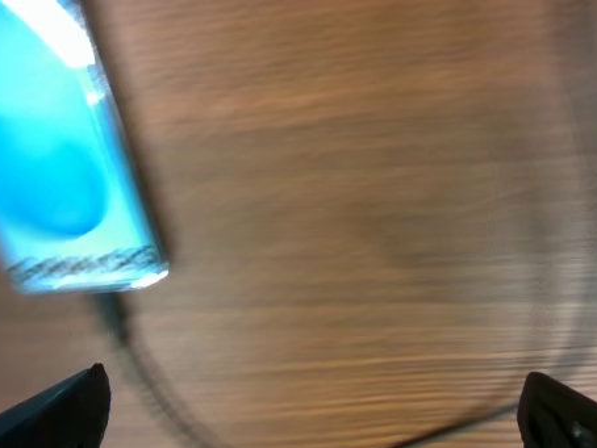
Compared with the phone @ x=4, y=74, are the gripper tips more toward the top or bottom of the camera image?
Bottom.
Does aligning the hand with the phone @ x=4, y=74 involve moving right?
no
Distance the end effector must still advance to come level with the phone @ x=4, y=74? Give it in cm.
Approx. 8.7 cm.
